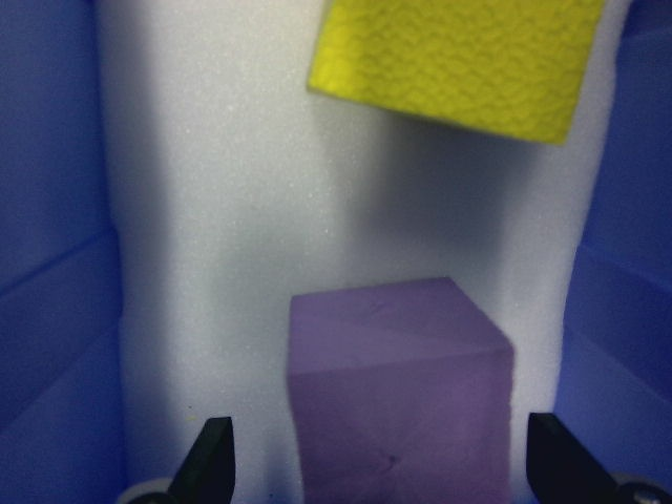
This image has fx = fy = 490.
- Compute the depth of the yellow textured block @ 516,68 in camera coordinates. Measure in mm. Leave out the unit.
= 104
